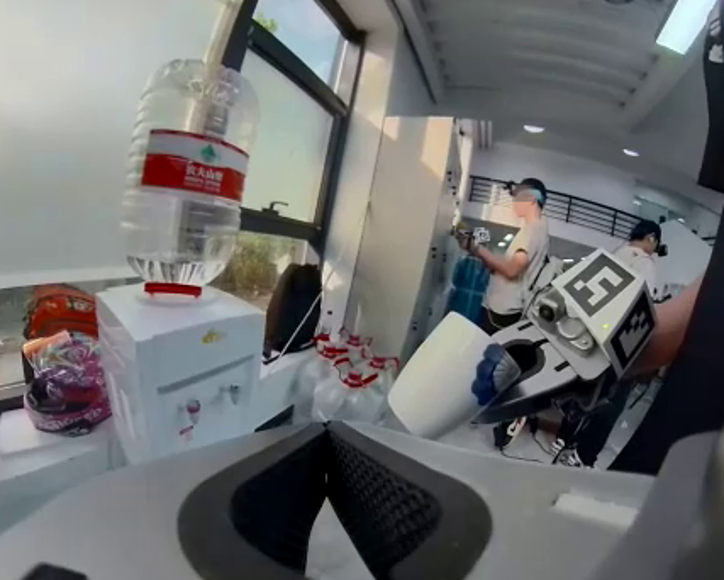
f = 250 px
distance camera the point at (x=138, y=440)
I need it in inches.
14.8 in

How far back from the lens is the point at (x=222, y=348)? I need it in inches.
18.3 in

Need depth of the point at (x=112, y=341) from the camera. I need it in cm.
35.5 cm

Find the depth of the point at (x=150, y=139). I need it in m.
0.309 m

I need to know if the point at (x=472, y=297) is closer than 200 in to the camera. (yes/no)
yes

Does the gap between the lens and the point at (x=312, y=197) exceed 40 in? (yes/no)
yes

